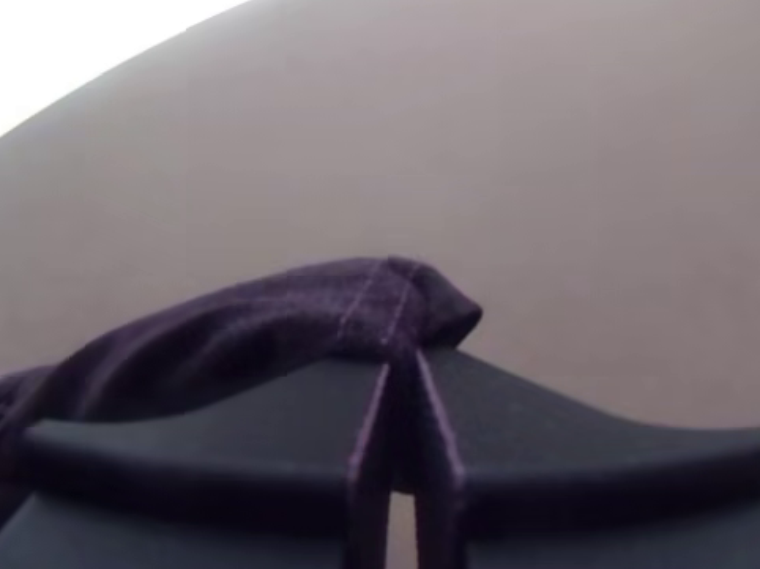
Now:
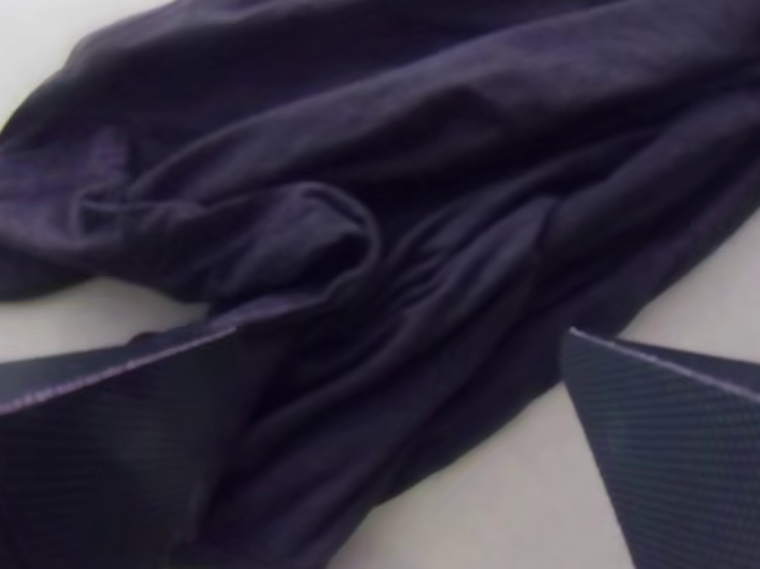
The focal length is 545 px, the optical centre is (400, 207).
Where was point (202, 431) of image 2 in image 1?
on the gripper
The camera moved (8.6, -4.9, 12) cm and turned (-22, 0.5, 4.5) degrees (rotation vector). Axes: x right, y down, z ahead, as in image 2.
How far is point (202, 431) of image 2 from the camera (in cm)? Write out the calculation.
Same point in image 1: it moves with the camera, so can't triangulate
Estimated depth ≈ 8.8 cm
